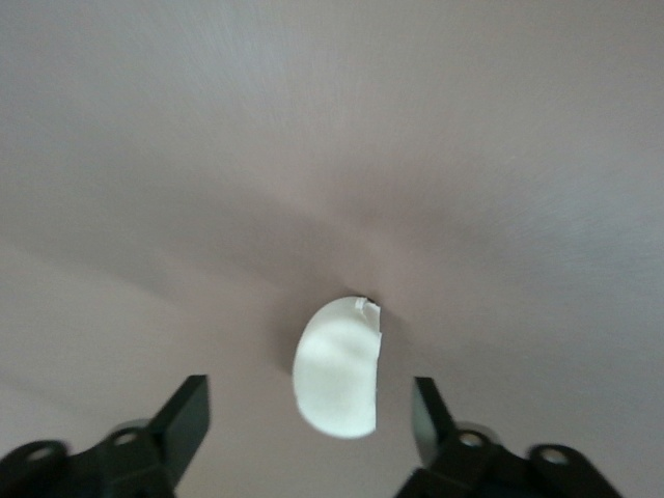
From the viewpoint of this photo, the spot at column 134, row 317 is 23 cm away.
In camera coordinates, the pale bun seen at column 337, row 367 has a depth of 19 cm.
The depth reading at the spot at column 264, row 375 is 23 cm.
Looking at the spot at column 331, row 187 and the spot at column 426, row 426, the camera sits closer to the spot at column 426, row 426.
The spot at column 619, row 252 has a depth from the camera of 19 cm.
